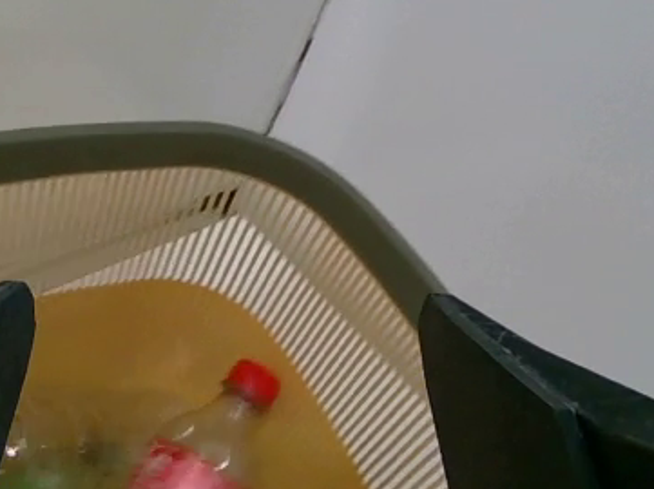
point (549,160) distance to camera ... 58.3 cm.
d_depth(point (615,129), point (401,334)) ... 19.9 cm.
the bin at (299,267) to point (615,129) straight line ... 29.2 cm.
more remote of the bin at (299,267) and point (109,390) ... Point (109,390).
dist point (156,133) to point (549,160) ... 36.2 cm.
camera distance difference point (346,138) vs point (156,133) ... 37.7 cm.
